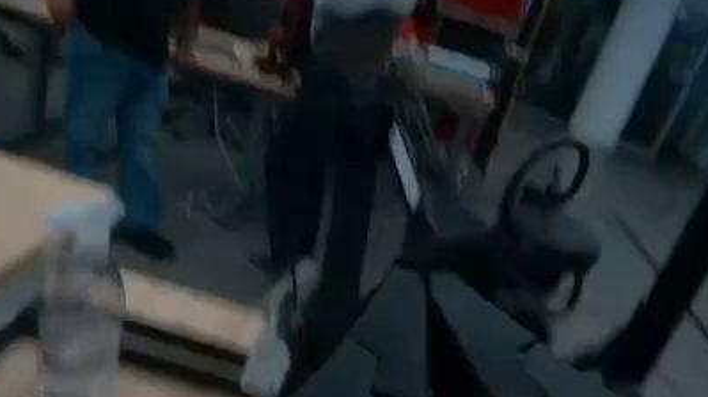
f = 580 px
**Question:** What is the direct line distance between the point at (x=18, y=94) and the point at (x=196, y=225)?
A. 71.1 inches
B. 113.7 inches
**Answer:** A. 71.1 inches

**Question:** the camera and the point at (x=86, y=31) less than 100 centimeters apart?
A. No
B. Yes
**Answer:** A. No

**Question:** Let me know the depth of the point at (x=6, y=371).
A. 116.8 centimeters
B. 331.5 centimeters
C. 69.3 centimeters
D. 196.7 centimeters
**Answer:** C. 69.3 centimeters

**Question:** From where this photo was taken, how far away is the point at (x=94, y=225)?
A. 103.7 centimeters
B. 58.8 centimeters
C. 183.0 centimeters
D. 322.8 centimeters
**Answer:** B. 58.8 centimeters

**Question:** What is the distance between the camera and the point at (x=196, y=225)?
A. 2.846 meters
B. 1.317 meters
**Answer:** A. 2.846 meters

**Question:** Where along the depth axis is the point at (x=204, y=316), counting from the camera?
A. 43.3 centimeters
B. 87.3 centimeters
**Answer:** B. 87.3 centimeters

